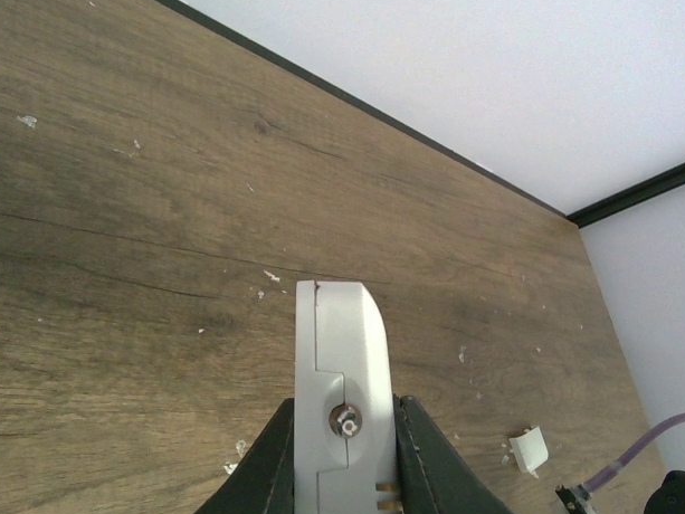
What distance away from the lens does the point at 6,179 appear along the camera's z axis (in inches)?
9.70

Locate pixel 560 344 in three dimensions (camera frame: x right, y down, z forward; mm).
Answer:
(314, 127, 622)

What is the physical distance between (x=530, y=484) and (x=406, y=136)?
0.425 metres

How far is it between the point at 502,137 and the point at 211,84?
45.8cm

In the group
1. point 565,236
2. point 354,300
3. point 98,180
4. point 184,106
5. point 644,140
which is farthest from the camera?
point 565,236

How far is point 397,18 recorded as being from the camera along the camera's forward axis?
0.462 m

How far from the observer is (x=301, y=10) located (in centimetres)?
44.2

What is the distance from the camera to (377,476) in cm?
6.8

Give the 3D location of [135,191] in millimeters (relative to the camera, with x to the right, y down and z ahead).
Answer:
(-139, -44, 294)

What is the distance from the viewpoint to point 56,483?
8.18 inches

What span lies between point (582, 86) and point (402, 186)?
0.980 feet

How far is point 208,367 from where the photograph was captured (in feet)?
0.916

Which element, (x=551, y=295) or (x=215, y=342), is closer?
(x=215, y=342)

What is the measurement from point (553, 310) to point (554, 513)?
0.953ft

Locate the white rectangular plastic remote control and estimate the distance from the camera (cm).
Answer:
(340, 373), 7.3 cm

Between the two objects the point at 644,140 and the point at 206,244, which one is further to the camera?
the point at 644,140

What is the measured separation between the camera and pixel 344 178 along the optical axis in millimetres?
448

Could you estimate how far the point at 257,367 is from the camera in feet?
0.988
